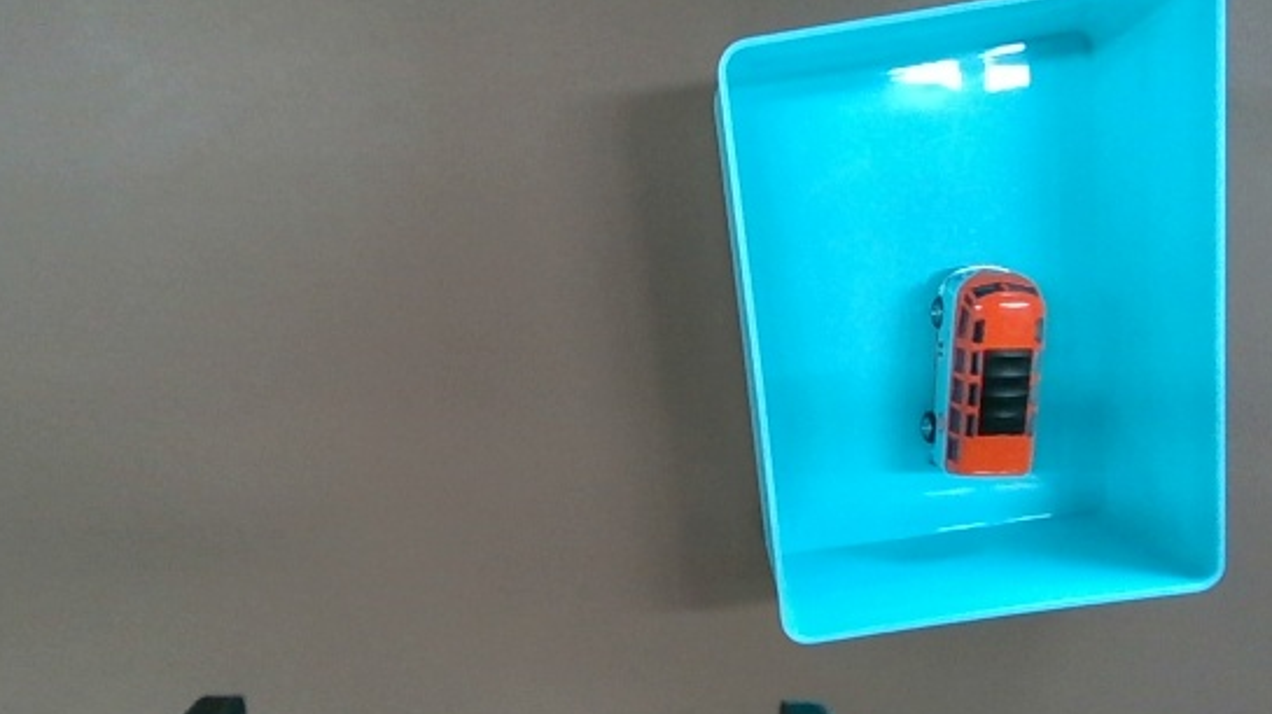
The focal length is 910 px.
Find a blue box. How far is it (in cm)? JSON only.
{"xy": [1032, 134], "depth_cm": 53.5}
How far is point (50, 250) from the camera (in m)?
0.561
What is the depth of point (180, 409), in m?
0.581
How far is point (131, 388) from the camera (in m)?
0.579
